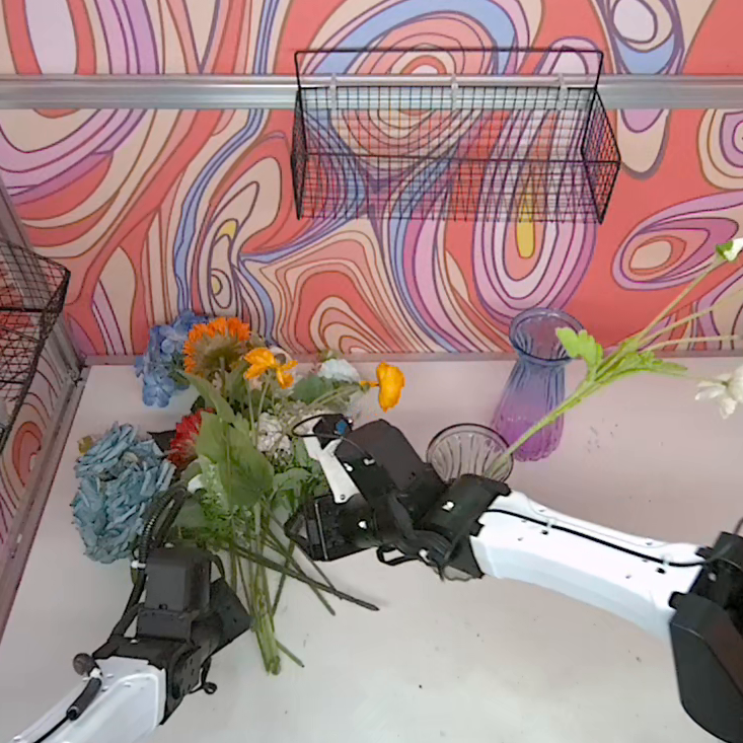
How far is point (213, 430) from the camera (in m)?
0.97
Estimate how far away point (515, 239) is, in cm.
112.8
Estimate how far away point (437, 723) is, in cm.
85.8
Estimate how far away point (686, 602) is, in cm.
50.3
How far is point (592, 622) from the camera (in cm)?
93.8
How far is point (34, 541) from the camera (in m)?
1.01
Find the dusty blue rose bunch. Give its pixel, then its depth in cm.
(120, 479), 91.1 cm
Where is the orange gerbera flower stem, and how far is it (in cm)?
(209, 345), 99.4 cm
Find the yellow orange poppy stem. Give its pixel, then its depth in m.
(389, 381), 1.051 m
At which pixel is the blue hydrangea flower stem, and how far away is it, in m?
(159, 366), 1.126 m
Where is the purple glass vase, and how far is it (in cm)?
(535, 373), 97.4 cm
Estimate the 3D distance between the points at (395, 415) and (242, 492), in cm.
24.1
